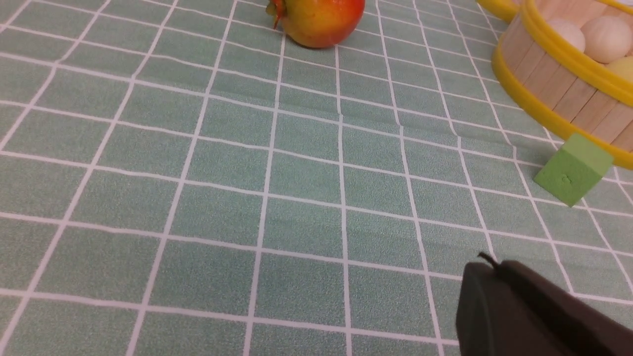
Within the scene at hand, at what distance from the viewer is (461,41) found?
46.7 centimetres

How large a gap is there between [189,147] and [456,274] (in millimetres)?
170

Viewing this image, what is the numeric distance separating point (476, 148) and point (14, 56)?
1.044 ft

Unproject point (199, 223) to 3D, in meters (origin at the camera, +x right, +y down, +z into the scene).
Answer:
(-0.061, 0.021, 0.229)

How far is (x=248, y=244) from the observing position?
0.23m

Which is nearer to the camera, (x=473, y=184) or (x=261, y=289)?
(x=261, y=289)

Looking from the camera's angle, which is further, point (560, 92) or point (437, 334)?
point (560, 92)

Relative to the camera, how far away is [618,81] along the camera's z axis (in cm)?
34.1

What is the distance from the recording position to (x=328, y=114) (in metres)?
0.32

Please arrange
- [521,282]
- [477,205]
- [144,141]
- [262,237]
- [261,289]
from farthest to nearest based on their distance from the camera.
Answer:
[477,205] > [144,141] > [262,237] > [261,289] > [521,282]

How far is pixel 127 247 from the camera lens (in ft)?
0.69

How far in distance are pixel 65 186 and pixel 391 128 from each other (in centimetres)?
21.0

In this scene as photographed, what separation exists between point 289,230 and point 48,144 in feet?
0.44

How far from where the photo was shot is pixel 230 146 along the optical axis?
0.895 ft

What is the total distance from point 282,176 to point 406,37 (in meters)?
0.25

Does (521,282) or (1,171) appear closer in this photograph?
(521,282)

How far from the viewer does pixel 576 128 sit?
37.4cm

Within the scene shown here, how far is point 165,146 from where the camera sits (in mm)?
259

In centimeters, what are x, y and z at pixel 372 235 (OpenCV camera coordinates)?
(3.0, 2.9, 25.4)

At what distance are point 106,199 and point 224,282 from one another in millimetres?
75

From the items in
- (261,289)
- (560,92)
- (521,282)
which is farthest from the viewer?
(560,92)

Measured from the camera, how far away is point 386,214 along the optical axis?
268 millimetres

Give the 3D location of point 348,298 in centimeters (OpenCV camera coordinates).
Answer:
(1.5, 5.7, 22.2)
